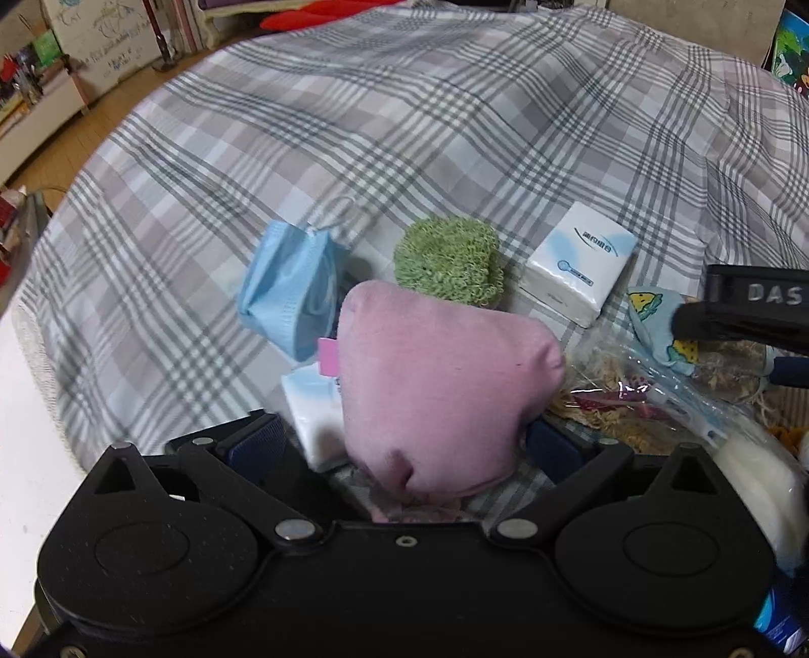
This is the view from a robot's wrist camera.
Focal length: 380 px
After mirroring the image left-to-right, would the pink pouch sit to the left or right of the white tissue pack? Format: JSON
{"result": "left"}
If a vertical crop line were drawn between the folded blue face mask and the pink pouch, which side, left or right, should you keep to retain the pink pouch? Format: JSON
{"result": "right"}
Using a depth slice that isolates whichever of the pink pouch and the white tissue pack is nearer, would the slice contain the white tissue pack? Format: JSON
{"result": "no"}
